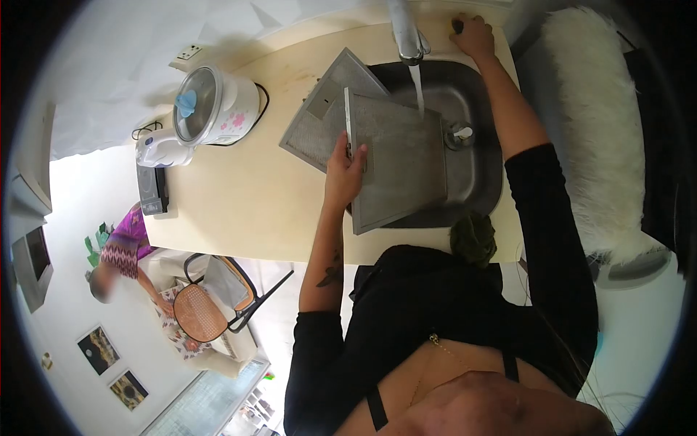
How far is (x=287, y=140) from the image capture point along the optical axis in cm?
38.8

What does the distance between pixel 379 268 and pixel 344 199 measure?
210 mm

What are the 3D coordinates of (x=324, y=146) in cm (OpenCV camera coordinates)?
(-5.4, -15.9, 44.2)

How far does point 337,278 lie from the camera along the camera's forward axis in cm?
39.1

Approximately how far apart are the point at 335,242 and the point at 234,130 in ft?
1.194

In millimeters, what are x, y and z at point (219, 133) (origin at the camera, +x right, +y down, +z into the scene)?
(-294, -202, 410)

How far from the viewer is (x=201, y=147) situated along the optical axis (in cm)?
58.4

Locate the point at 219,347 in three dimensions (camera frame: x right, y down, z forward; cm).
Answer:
(-130.8, 123.7, 168.8)

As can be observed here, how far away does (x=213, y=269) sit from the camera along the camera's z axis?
4.185ft

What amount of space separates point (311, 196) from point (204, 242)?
51.8cm

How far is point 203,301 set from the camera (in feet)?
4.152

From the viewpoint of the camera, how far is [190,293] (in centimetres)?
121.5

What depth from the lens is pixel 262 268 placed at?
1.690 m

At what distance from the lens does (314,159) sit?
44.1 centimetres

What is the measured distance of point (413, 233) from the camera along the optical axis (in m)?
0.485

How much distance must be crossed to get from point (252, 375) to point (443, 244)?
2408mm

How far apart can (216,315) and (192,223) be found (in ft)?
3.063
